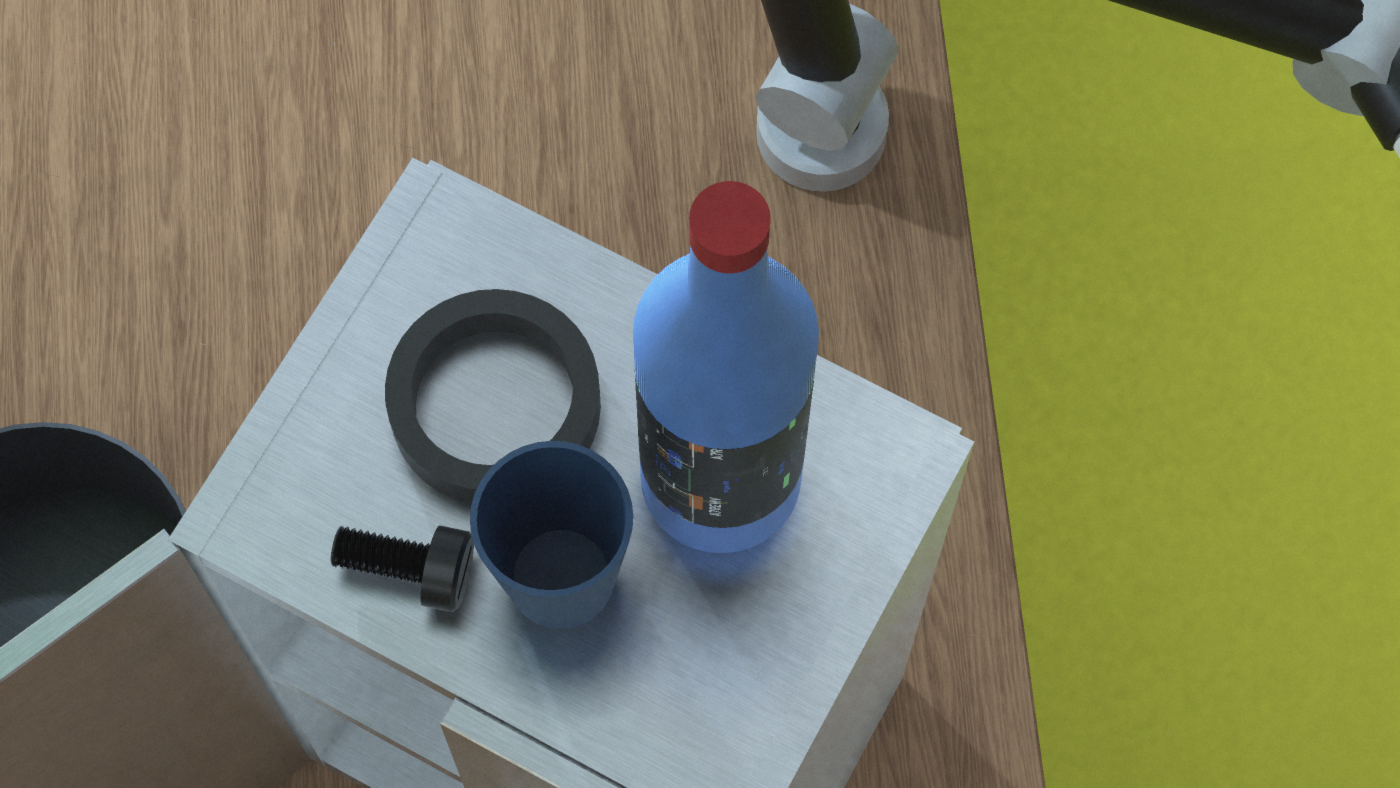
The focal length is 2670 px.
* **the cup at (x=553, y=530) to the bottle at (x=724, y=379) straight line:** 0.22 meters
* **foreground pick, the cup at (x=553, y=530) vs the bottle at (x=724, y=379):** The bottle
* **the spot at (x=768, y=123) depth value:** 1.80 meters
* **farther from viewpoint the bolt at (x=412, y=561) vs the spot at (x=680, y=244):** The spot at (x=680, y=244)
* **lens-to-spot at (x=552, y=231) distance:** 1.31 meters
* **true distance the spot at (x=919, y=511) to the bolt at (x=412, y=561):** 0.24 meters
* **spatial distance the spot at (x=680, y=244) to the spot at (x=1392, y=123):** 0.47 meters
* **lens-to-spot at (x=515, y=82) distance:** 1.85 meters
